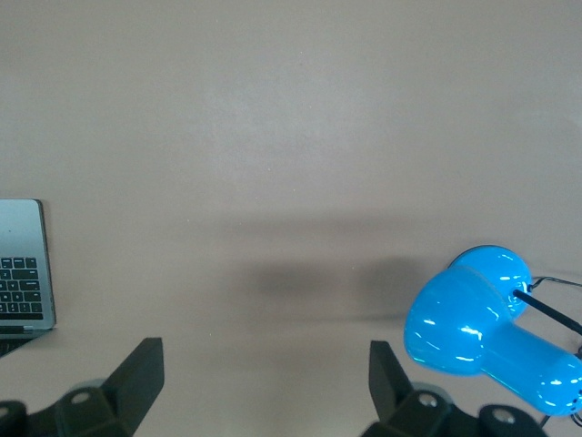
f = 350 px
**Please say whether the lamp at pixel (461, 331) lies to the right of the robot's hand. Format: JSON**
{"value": true}

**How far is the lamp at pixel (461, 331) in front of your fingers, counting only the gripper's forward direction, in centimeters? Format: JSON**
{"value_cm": 15.2}

